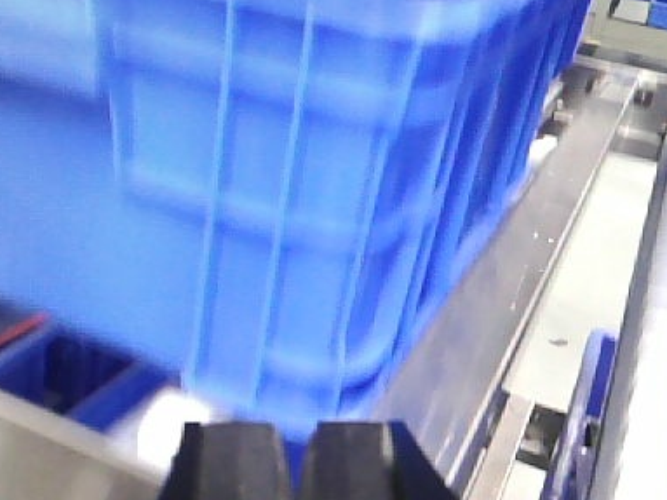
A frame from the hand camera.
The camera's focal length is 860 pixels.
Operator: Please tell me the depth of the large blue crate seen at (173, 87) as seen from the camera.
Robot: Close to 28.7 centimeters.
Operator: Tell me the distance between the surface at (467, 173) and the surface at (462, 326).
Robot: About 7.1 centimeters apart.
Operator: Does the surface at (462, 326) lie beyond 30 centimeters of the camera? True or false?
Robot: true
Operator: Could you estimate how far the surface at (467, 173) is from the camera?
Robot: Somewhere near 40.5 centimeters.
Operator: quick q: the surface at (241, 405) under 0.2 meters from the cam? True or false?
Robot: false
